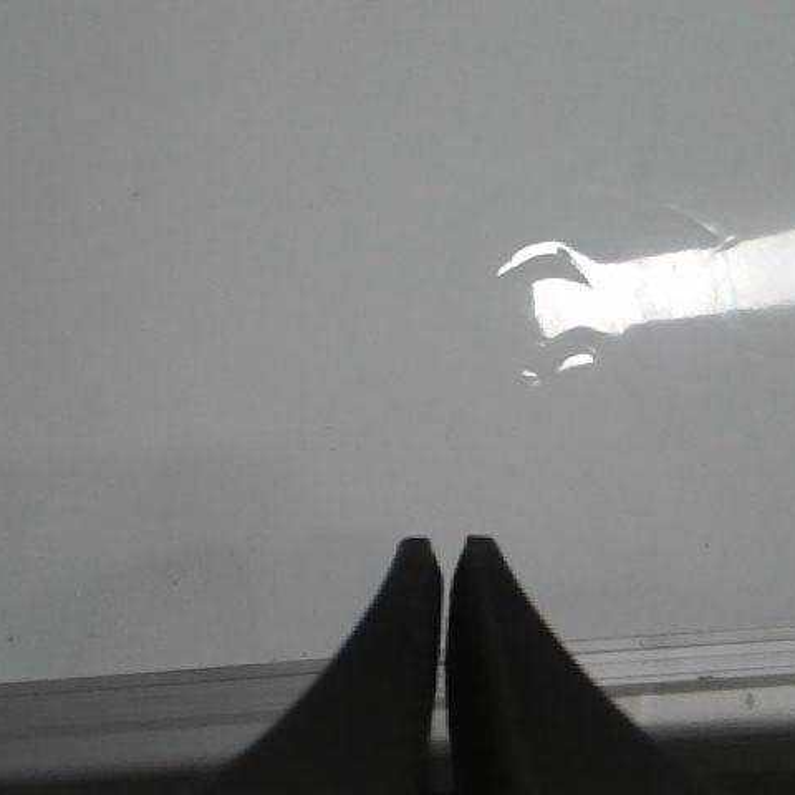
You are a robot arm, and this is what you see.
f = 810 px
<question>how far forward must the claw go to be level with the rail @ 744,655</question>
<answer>~0.039 m</answer>
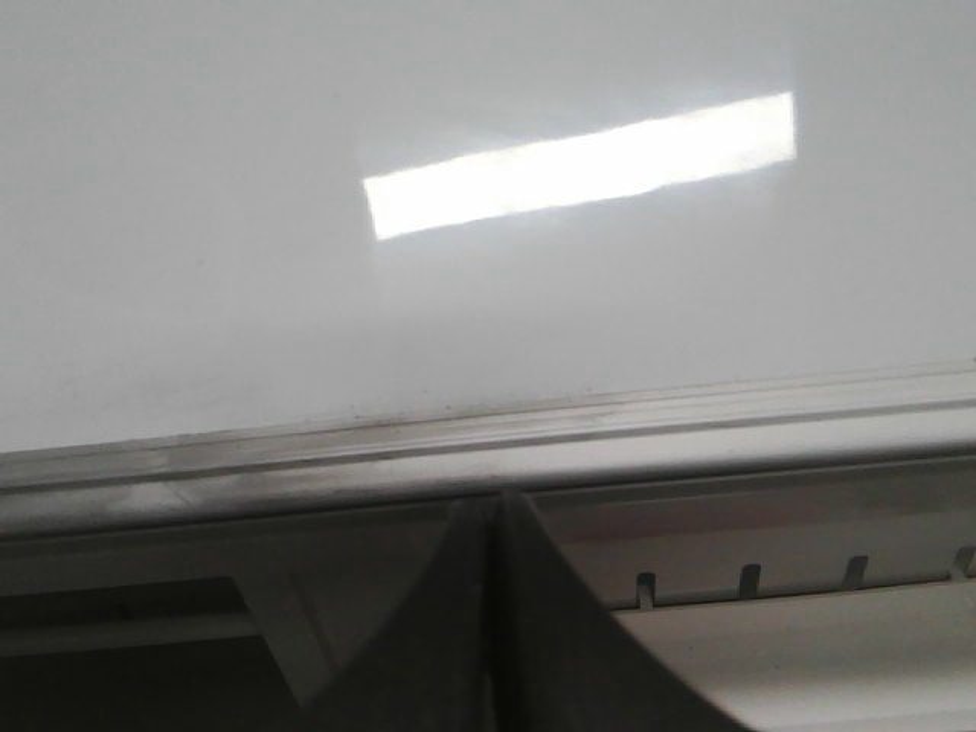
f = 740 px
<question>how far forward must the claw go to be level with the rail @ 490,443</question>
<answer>~0.062 m</answer>
